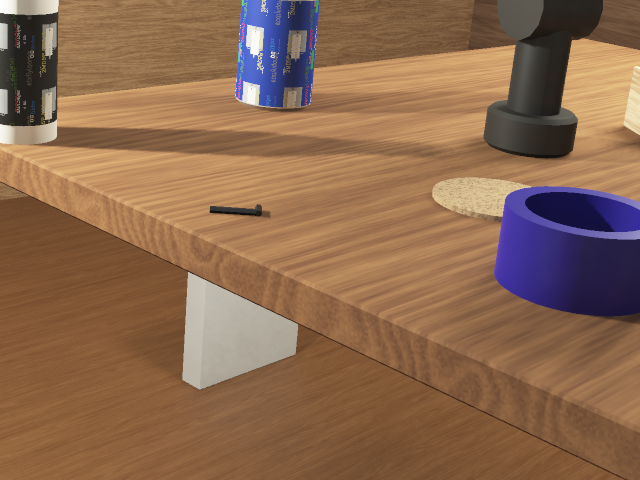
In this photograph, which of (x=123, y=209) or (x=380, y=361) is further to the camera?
(x=123, y=209)

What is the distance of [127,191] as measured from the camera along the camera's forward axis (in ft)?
2.618

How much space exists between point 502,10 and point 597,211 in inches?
12.63

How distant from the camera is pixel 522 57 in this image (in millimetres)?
985

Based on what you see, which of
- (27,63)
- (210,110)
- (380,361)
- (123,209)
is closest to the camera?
(380,361)

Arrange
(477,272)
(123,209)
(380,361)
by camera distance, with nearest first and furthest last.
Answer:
1. (380,361)
2. (477,272)
3. (123,209)

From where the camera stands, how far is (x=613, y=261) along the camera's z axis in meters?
0.646

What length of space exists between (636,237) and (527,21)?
36.3cm

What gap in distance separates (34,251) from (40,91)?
2.169 metres

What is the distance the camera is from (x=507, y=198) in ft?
2.289

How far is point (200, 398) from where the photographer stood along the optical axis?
229.3 cm

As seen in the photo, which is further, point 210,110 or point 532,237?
point 210,110

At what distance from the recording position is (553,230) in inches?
25.54

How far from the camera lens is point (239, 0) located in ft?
12.166

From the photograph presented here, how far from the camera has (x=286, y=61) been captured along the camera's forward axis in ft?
3.444

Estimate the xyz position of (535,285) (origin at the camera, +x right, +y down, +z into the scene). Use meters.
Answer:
(0.127, 0.027, 0.664)

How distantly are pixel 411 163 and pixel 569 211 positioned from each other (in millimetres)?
230

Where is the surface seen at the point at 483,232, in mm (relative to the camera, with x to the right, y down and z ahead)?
(114, -5, 783)

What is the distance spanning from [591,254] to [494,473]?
1.546 metres

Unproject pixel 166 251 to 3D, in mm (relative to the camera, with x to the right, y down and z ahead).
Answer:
(-103, 8, 754)

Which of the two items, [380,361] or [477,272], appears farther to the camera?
[477,272]

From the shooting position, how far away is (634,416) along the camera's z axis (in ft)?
1.774

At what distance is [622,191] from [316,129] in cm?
27.6
